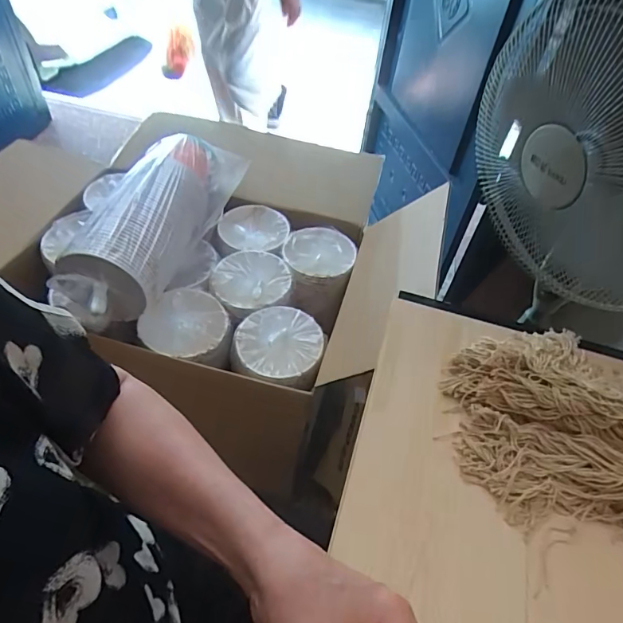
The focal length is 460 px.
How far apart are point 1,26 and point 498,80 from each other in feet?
5.95

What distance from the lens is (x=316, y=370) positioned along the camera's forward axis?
83.4cm

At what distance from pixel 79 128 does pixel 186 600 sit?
2.30 m

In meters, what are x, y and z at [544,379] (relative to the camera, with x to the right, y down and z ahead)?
(0.281, 0.082, 0.551)

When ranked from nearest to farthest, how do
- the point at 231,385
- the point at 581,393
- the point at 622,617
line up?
the point at 622,617, the point at 581,393, the point at 231,385

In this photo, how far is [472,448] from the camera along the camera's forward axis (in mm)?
538

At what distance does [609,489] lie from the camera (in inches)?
19.57

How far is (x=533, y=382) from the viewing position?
0.55 meters

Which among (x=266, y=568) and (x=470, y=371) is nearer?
(x=266, y=568)

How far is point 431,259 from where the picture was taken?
3.998 feet

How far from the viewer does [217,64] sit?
1.90m

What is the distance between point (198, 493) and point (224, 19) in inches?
72.07

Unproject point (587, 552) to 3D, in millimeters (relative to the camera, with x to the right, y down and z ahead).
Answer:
(287, 251, 475)

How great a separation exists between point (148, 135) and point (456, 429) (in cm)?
116.7

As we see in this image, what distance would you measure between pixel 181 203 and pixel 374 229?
19.22 inches

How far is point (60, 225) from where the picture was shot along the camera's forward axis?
961 mm

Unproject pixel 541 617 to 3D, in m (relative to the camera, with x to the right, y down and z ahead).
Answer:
(0.221, 0.294, 0.439)

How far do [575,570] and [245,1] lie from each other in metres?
1.71

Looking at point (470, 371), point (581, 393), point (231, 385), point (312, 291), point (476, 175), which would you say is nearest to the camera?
point (581, 393)

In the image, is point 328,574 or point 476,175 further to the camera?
point 476,175

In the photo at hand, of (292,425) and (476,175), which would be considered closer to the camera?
(292,425)

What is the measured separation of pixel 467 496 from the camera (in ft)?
1.66

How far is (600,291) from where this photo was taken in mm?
734
